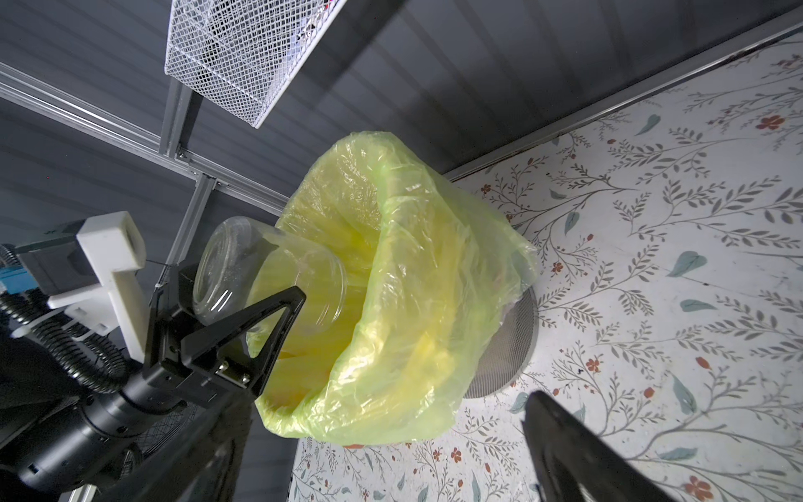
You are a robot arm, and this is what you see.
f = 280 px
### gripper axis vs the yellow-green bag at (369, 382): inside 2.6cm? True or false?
False

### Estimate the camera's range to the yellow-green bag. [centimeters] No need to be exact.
18cm.

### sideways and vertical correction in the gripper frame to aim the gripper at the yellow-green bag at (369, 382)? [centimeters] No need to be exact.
Left 1cm, down 6cm.

